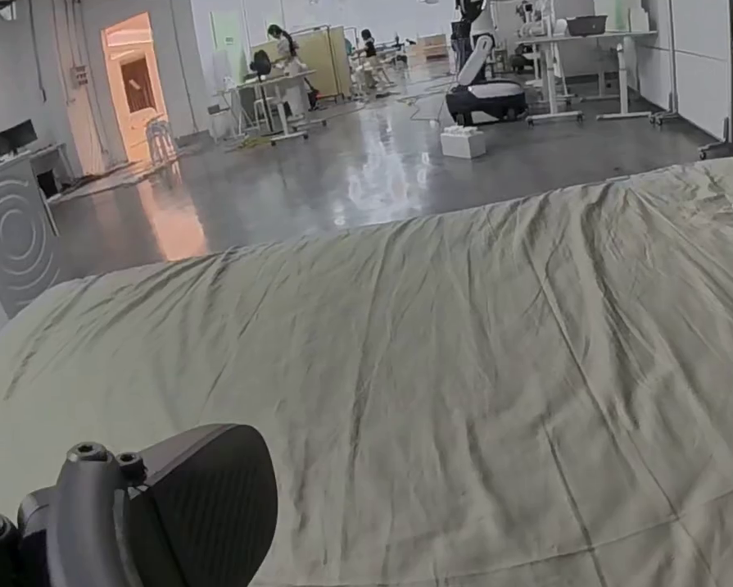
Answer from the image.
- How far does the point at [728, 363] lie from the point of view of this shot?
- It's 38.7cm away.
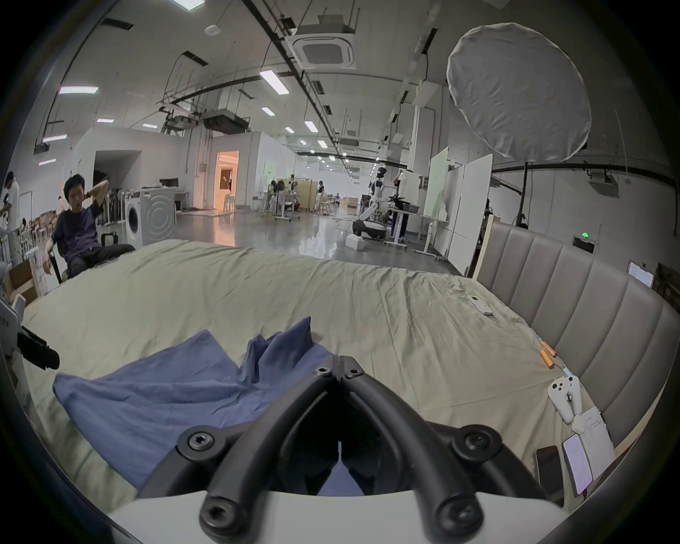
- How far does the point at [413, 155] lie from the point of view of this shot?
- It's 495.7cm away.
